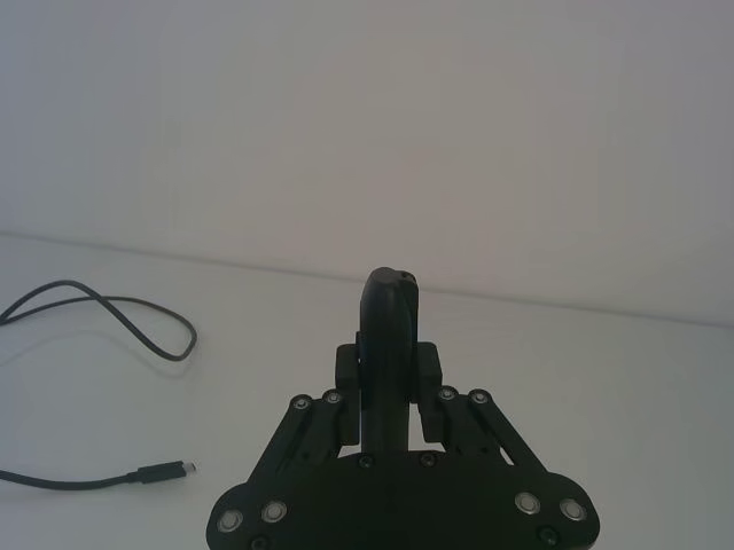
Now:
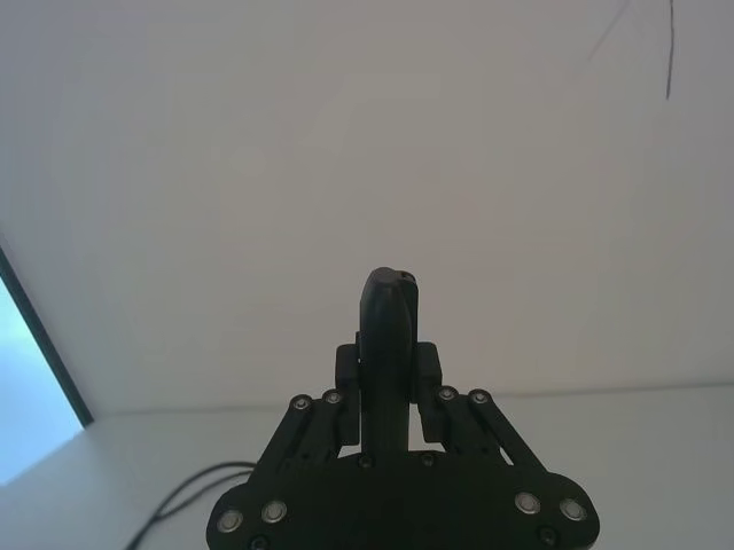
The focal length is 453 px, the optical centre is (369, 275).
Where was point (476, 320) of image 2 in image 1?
[398, 196]
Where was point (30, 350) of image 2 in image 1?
out of view
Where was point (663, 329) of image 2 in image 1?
[572, 247]
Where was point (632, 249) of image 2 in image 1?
[572, 156]
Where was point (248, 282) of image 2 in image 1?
[152, 88]
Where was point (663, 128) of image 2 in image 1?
[646, 29]
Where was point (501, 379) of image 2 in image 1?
[405, 267]
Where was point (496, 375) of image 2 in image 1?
[401, 261]
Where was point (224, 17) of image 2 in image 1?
out of view
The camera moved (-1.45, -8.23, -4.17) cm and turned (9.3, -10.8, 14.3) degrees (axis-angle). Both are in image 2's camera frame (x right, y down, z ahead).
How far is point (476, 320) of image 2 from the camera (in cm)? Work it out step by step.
Same point in image 1: (398, 196)
Lens distortion: small
Corrected for the turn = (398, 196) rotated by (-9.3, 10.8, -14.3) degrees = (472, 253)
Parallax in y = 253 - 320 = -67 px
Pixels from centre = 253 - 275 = -22 px
Depth = (focal length · move down - pixels from centre · move ahead) / parallax = (453 · (-8.23) - (-22) · (-4.17)) / (-67) = (-3728.19 - 91.74) / (-67) = -3819.93 / (-67) = 57.0 cm
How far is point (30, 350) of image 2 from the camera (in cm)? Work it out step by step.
Same point in image 1: out of view, so can't triangulate
Depth ≈ 76.9 cm
